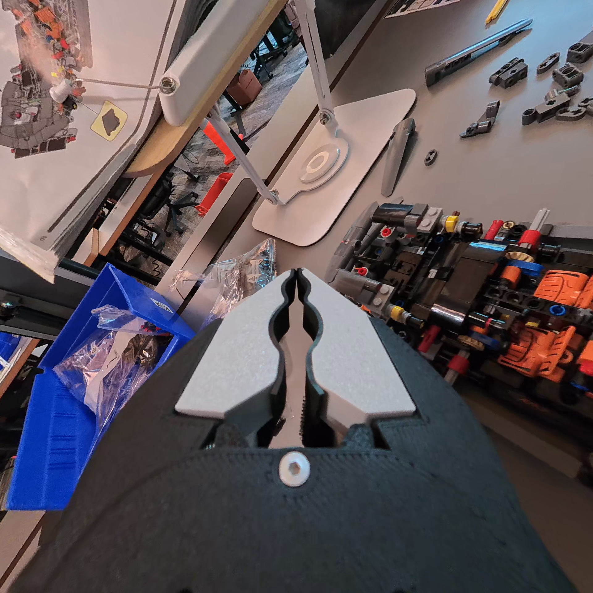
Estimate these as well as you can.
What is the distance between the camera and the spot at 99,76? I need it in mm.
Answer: 187
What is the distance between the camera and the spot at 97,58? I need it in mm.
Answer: 184
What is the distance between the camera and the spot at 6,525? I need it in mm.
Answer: 500
